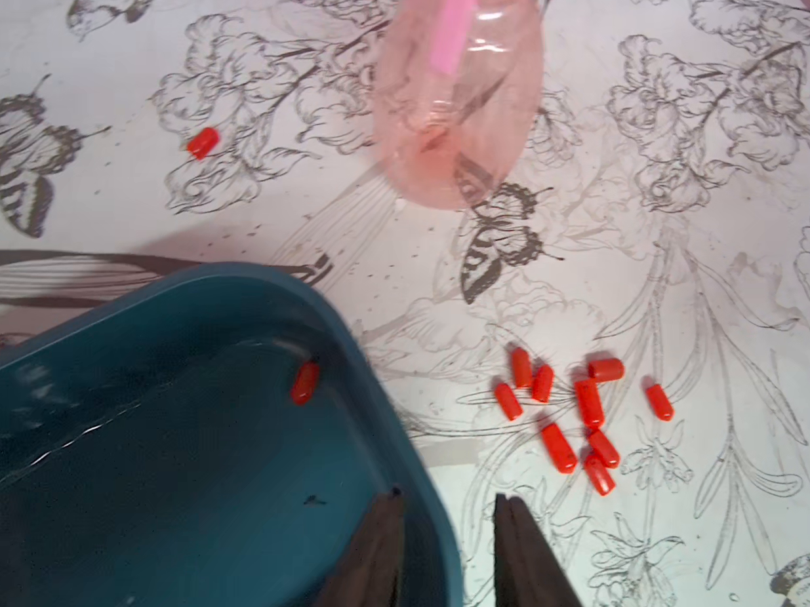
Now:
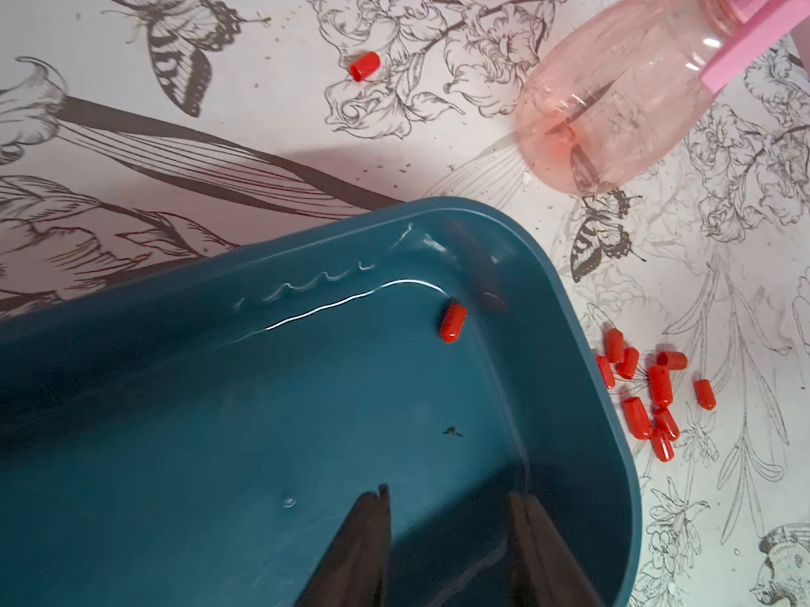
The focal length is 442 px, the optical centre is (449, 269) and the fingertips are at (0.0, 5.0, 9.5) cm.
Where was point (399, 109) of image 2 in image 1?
[246, 173]
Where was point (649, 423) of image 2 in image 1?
[576, 451]
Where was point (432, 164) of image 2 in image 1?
[285, 219]
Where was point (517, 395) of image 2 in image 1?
[383, 448]
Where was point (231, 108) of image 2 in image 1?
[72, 220]
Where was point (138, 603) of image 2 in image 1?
out of view
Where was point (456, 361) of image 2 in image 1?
[313, 422]
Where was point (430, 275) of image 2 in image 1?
[272, 336]
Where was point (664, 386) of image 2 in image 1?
[594, 403]
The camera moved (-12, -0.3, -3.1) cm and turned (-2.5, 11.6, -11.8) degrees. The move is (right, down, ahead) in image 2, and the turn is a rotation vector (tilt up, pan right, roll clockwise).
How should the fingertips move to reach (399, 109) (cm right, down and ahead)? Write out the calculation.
Match in image 1: (246, 173)
Lens distortion: small
With the camera's turn undone = (246, 173) rotated by (2.5, -11.6, 11.8) degrees = (153, 85)
Disparity in x = 153 - 399 = -246 px
Pixels from centre = 153 - 449 = -296 px
Depth = (focal length * move right - pixels from centre * move ahead) / disparity = (442 * (-12) - (-296) * (-3.1)) / (-246) = (-5304 - 917.6) / (-246) = -6221.6 / (-246) = 25.3 cm
Right of the camera: about -2.9 cm
Down from the camera: about -8.6 cm
From the fingertips = (right, down, depth) - fingertips = (-2.9, -8.6, 25.3) - (0.0, 5.0, 9.5) = (-2.9, -13.6, 15.8) cm
Between the fingers? no
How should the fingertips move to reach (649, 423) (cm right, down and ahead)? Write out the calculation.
Match in image 1: (576, 451)
Lens distortion: small
With the camera's turn undone = (576, 451) rotated by (2.5, -11.6, 11.8) degrees = (447, 436)
Disparity in x = 447 - 649 = -202 px
Pixels from centre = 447 - 449 = -2 px
Depth = (focal length * move right - pixels from centre * move ahead) / disparity = (442 * (-12) - (-2) * (-3.1)) / (-202) = (-5304 - 6.2) / (-202) = -5310.2 / (-202) = 26.3 cm
Right of the camera: about 12.0 cm
Down from the camera: about 8.6 cm
From the fingertips = (right, down, depth) - fingertips = (12.0, 8.6, 26.3) - (0.0, 5.0, 9.5) = (12.0, 3.6, 16.8) cm
Between the fingers? no
